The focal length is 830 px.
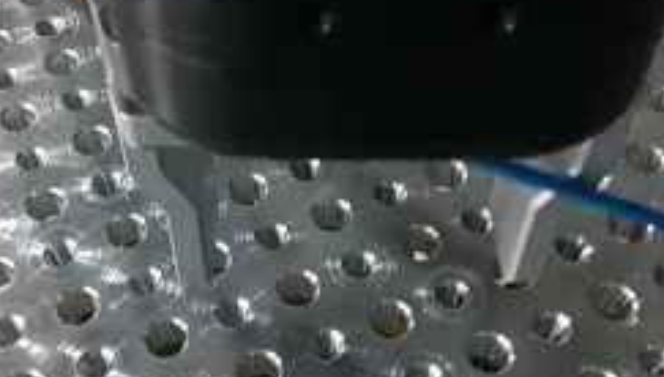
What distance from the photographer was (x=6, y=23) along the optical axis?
218 millimetres

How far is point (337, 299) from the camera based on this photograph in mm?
168

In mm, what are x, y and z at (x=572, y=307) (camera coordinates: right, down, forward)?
(48, 24, 168)

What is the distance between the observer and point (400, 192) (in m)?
0.18

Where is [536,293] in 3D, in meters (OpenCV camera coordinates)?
(0.041, 0.021, 0.170)

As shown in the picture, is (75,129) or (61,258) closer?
(61,258)

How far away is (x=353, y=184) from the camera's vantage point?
7.34 inches

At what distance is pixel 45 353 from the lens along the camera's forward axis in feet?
0.52

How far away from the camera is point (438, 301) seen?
0.553ft

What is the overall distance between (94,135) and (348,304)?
7.5 centimetres

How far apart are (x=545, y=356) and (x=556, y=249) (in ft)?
0.09

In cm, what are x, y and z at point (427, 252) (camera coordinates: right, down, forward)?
(2.0, 1.4, 17.8)

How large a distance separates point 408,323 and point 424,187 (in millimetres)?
35

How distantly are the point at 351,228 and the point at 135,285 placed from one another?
4.7 centimetres

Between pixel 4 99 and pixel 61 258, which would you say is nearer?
pixel 61 258

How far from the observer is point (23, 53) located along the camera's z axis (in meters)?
0.21

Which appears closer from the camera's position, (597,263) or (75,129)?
(597,263)

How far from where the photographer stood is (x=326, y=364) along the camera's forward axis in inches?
6.27

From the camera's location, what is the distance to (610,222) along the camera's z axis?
0.596ft
